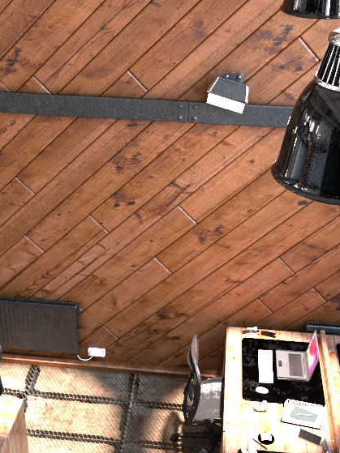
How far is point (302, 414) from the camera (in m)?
5.797
